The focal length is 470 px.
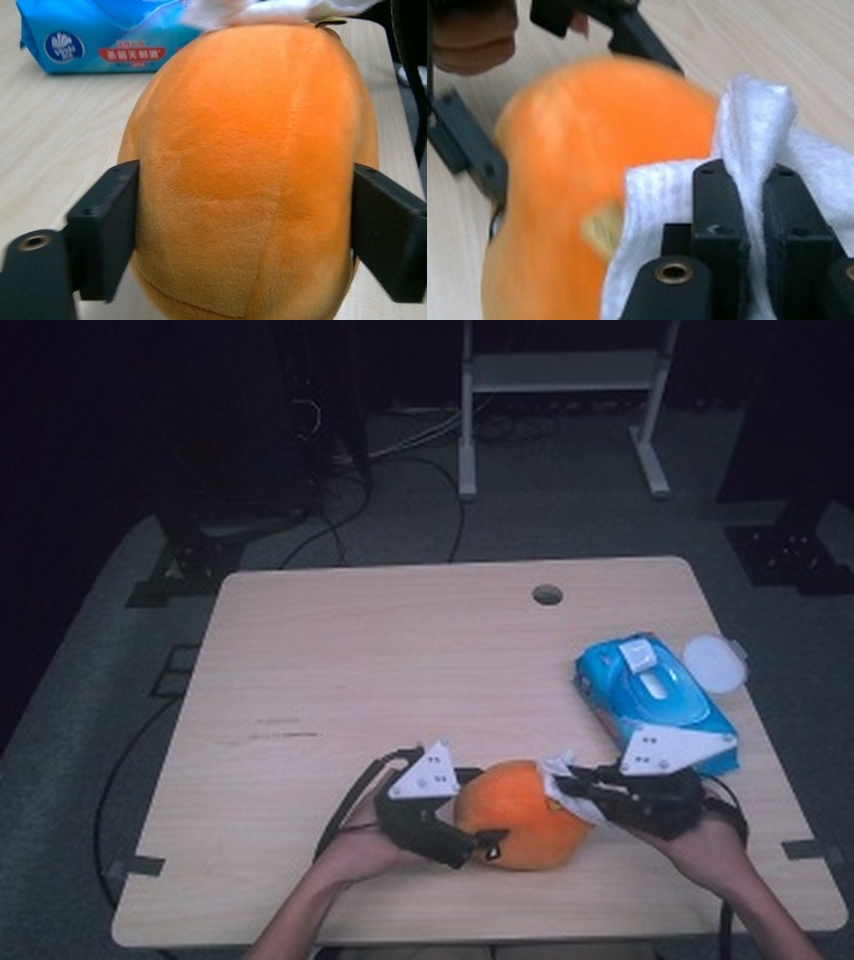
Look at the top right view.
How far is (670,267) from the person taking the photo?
7.0 centimetres

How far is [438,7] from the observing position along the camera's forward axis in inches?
7.94

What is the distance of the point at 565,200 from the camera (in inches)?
4.34

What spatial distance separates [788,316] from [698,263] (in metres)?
0.019

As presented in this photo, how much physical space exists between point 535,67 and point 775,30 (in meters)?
0.188

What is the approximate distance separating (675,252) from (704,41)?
0.990ft

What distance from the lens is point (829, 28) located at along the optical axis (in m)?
0.368

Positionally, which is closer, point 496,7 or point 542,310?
point 542,310

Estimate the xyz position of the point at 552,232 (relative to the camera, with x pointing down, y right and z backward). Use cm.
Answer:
(1.7, -2.0, -11.0)

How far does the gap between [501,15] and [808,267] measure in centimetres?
18.8

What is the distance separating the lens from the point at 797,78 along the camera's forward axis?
324 millimetres

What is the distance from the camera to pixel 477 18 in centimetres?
21.0

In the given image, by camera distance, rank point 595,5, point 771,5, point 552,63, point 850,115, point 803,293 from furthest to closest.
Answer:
point 771,5 → point 552,63 → point 850,115 → point 595,5 → point 803,293

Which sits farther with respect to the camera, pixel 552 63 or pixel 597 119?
pixel 552 63

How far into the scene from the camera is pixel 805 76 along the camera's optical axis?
1.071ft

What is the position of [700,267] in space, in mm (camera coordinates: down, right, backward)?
(16, 9, -68)

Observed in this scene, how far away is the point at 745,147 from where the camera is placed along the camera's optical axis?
96 millimetres

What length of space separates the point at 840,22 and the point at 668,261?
0.369 m

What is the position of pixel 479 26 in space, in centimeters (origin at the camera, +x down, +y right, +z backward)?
(-5.8, -6.9, -21.2)

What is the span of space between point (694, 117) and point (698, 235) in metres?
0.062

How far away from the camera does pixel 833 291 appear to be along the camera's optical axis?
6.3 centimetres

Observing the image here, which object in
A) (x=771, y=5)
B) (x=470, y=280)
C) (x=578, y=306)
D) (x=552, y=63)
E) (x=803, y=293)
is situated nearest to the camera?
(x=803, y=293)

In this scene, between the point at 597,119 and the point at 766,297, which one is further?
the point at 597,119
